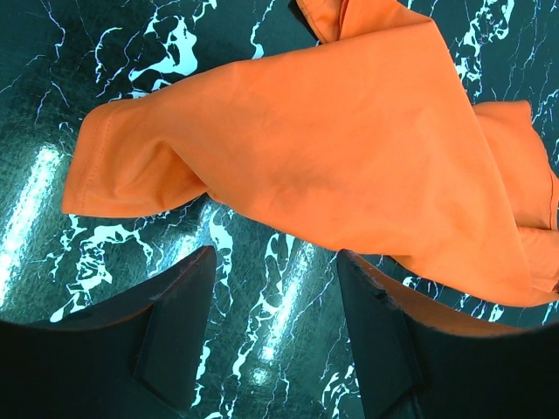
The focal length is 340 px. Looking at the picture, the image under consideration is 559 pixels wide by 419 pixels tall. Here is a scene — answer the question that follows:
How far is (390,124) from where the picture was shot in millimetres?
293

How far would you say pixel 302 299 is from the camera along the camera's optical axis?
1.029 feet

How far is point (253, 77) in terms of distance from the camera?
9.19 inches

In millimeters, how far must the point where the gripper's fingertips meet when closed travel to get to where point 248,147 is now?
110

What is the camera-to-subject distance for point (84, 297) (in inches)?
9.36

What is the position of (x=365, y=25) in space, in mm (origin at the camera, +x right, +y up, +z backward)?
(71, 156, -282)

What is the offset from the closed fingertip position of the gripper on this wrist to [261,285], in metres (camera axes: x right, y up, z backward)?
(-0.015, -0.044, -0.145)

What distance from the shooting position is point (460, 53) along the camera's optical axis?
354 millimetres

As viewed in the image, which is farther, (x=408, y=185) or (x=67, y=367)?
(x=408, y=185)

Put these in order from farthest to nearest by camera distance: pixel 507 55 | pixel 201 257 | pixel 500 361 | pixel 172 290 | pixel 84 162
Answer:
pixel 507 55
pixel 84 162
pixel 201 257
pixel 172 290
pixel 500 361

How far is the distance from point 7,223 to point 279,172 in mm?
180

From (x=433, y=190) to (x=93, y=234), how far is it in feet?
0.938

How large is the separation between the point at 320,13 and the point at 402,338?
0.903ft

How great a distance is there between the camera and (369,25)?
28.2 centimetres

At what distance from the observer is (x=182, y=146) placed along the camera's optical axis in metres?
0.212

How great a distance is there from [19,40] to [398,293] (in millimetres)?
254

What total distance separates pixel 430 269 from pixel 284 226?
178 mm

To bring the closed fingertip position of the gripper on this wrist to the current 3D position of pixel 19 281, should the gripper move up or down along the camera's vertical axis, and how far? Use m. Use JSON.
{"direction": "down", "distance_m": 0.026}

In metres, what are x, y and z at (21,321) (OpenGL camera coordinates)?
(-0.172, -0.072, -0.224)

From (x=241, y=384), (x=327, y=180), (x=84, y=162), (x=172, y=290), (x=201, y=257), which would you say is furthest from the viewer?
(x=241, y=384)

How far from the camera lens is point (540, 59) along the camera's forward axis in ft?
1.340

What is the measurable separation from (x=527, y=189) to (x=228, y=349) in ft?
1.258

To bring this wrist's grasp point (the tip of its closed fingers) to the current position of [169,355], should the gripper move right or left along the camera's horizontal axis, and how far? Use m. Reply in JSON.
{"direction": "left", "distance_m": 0.028}

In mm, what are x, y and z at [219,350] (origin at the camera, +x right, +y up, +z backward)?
(-52, -116, -286)

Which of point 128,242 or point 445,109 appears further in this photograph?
point 445,109

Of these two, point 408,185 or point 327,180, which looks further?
point 408,185

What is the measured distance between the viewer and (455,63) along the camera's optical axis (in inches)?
13.88
